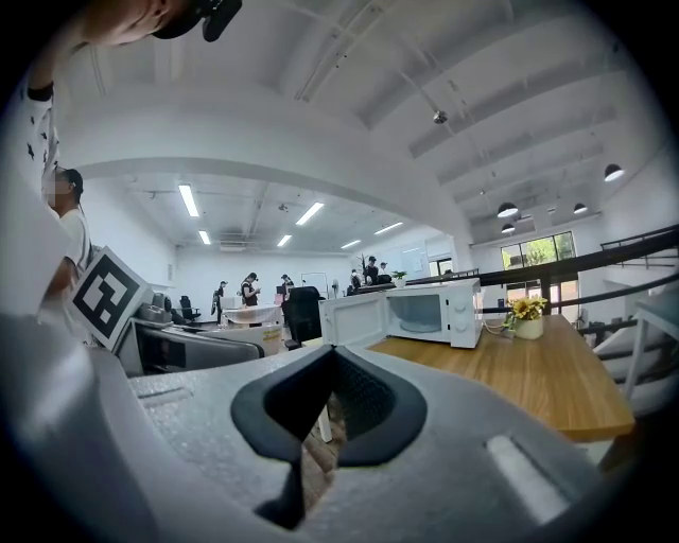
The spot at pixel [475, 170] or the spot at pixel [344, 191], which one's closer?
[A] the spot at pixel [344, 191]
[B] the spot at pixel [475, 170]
[A] the spot at pixel [344, 191]
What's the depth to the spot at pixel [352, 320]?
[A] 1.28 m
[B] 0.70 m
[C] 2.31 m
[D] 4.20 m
[B] 0.70 m
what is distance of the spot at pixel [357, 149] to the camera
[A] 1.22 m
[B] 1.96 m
[B] 1.96 m
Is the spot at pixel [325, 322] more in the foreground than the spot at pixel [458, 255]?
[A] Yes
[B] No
[A] Yes
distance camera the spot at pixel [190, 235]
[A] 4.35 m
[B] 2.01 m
[A] 4.35 m
